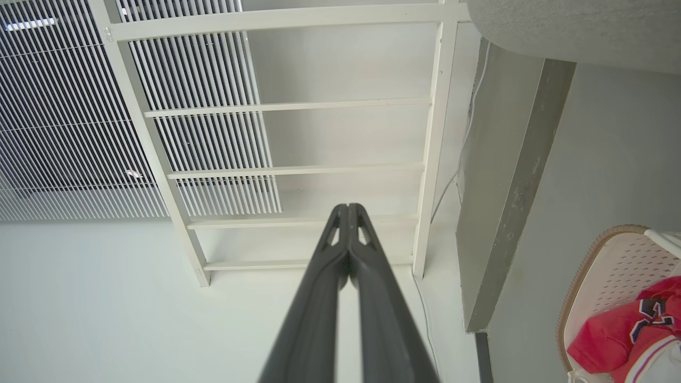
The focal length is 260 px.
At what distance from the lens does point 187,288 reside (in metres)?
1.05

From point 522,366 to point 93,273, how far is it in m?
1.66

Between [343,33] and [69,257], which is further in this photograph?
[69,257]

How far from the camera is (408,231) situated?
3.431 feet

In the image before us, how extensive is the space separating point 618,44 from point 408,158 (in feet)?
2.92

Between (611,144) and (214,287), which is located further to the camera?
(214,287)

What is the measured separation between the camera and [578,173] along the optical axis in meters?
0.54

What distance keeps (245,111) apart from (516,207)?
805 millimetres

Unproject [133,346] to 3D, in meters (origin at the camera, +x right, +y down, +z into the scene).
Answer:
(-0.812, 0.613, 0.975)

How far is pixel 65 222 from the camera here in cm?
117.0

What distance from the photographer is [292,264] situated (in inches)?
39.84

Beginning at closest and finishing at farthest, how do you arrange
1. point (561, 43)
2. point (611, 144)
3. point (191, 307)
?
1. point (561, 43)
2. point (611, 144)
3. point (191, 307)

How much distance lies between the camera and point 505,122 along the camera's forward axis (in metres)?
0.67

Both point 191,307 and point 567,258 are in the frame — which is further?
point 191,307

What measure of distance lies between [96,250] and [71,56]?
81.3 centimetres

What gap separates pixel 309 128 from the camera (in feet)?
3.29

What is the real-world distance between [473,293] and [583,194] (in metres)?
0.51

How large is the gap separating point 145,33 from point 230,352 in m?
1.06

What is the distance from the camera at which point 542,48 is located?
0.788 ft

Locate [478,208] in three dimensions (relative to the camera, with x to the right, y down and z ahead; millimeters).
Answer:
(451, 58, 844)

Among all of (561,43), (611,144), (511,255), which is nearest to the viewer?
(561,43)

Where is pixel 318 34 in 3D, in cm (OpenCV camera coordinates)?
(-7.0, -51.5, 84.8)

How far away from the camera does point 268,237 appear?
3.520 feet
